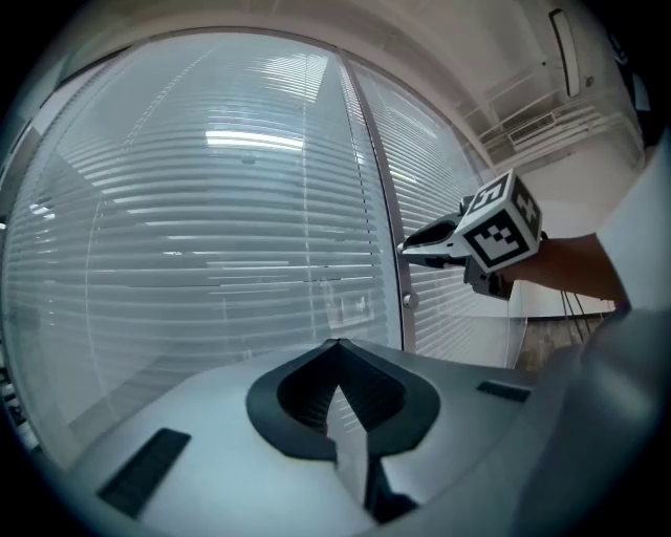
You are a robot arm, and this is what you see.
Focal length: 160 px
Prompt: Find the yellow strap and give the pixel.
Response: not visible

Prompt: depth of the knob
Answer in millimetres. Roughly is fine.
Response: 265

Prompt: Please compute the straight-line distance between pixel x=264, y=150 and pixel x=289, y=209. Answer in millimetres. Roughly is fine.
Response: 117

